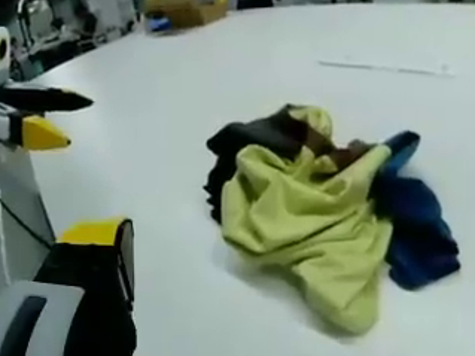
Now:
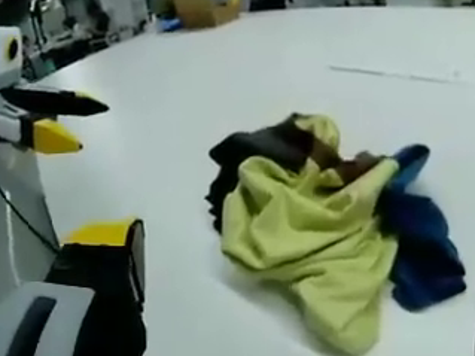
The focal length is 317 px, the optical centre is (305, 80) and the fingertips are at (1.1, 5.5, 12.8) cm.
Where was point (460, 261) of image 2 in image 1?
[453, 240]
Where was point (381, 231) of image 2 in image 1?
[376, 214]
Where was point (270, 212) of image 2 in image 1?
[268, 198]
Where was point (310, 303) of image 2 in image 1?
[312, 283]
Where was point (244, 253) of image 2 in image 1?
[245, 238]
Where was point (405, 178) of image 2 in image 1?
[397, 162]
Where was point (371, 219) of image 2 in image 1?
[366, 203]
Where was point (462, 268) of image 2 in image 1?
[455, 247]
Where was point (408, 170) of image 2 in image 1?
[400, 155]
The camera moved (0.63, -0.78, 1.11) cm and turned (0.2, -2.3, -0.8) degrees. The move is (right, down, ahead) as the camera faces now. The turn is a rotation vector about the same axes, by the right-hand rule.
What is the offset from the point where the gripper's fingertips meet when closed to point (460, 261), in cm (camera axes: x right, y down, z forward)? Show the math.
In image 1: (453, 240)
Lens distortion: too large to triangulate
Depth ≈ 17.8 cm
Right of the camera ≈ 11.0 cm
Down from the camera ≈ 12.8 cm
Offset = (right, down, depth) - fingertips = (11.0, 12.8, 17.8) - (1.1, 5.5, 12.8) = (9.9, 7.3, 5.0) cm
Would the fingertips close on that exact spot? no
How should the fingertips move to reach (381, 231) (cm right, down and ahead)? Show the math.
In image 1: (376, 214)
Lens distortion: too large to triangulate
Depth ≈ 22.8 cm
Right of the camera ≈ 6.1 cm
Down from the camera ≈ 12.1 cm
Offset = (right, down, depth) - fingertips = (6.1, 12.1, 22.8) - (1.1, 5.5, 12.8) = (5.0, 6.6, 10.0) cm
Would the fingertips close on that exact spot? no
